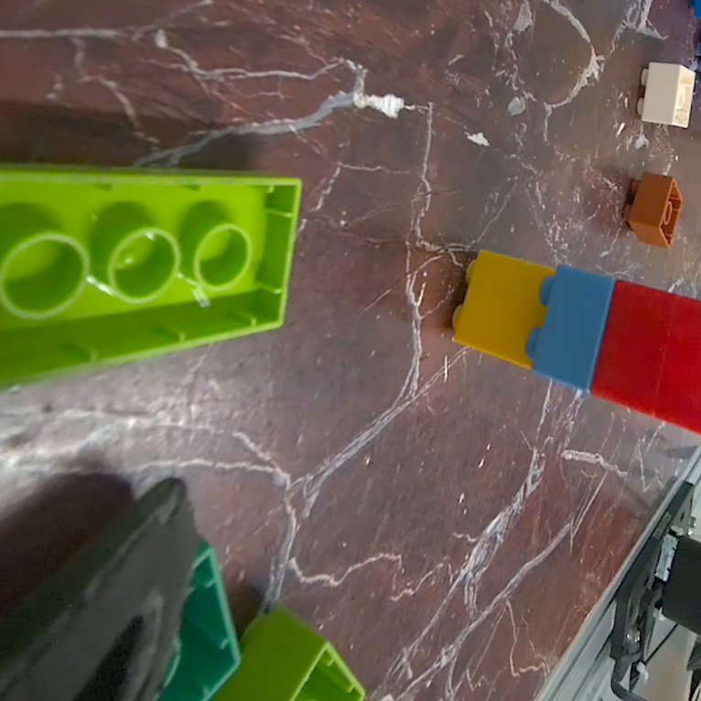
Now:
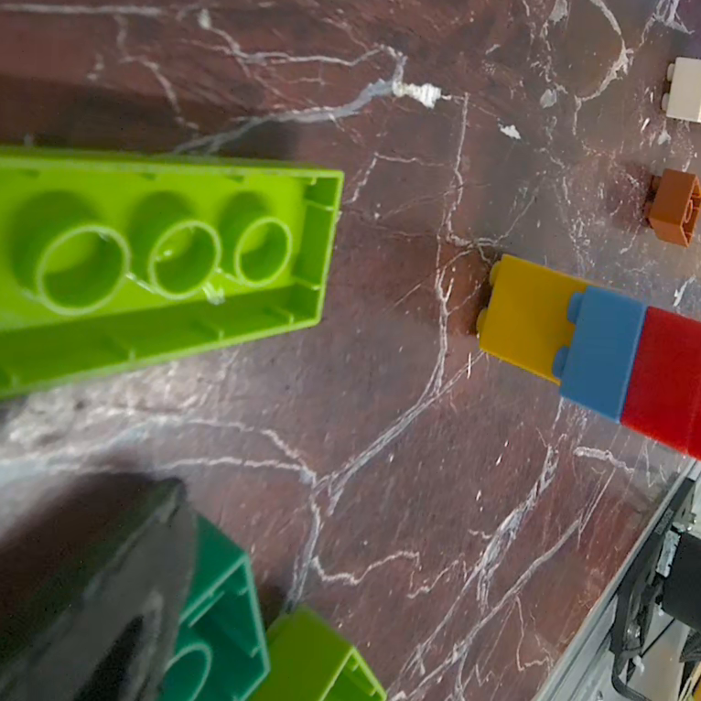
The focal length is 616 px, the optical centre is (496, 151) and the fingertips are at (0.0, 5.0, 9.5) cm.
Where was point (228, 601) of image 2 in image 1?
[197, 595]
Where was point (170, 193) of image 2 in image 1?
[129, 203]
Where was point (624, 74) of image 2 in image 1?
[595, 81]
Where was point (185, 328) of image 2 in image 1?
[147, 331]
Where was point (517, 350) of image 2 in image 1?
[491, 339]
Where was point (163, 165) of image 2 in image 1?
[118, 176]
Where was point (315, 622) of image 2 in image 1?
[293, 622]
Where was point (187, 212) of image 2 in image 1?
[146, 221]
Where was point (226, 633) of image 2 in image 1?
[196, 626]
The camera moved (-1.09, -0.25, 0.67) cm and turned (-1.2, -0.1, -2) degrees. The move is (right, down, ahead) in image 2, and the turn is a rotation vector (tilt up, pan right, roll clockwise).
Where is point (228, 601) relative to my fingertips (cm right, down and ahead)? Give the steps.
Same point in image 1: (197, 595)
Lens distortion: small
Without the rotation = (197, 595) rotated by (1.2, 0.1, 2) degrees = (188, 565)
Disparity in x = 188 - 228 = -40 px
Pixels from centre = 188 - 496 = -308 px
Depth = (focal length * move right - pixels from centre * move ahead) / disparity = (616 * (-1.09) - (-308) * 0.67) / (-40) = (-671.44 - (-206.36)) / (-40) = -465.08 / (-40) = 11.6 cm
Right of the camera ~ -5.1 cm
Down from the camera ~ 7.9 cm
From the fingertips = (right, down, depth) - fingertips = (-5.1, 7.9, 11.6) - (0.0, 5.0, 9.5) = (-5.1, 2.9, 2.1) cm
If I closed now, would that point be between the fingertips? no
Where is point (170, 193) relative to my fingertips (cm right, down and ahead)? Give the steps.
Same point in image 1: (129, 203)
Lens distortion: small
Without the rotation = (129, 203) rotated by (1.2, 0.1, 2) degrees = (130, 177)
Disparity in x = 130 - 170 = -40 px
Pixels from centre = 130 - 496 = -366 px
Depth = (focal length * move right - pixels from centre * move ahead) / disparity = (616 * (-1.09) - (-366) * 0.67) / (-40) = (-671.44 - (-245.22)) / (-40) = -426.22 / (-40) = 10.7 cm
Right of the camera = (x - centre x) * depth / focal length = (170 - 496) * 10.7 / 616 = -5.7 cm
Down from the camera = (y - centre y) * depth / focal length = (193 - 151) * 10.7 / 616 = 0.7 cm
From the fingertips = (right, down, depth) - fingertips = (-5.7, 0.7, 10.7) - (0.0, 5.0, 9.5) = (-5.7, -4.3, 1.2) cm
If I closed now, would that point be between the fingertips? no
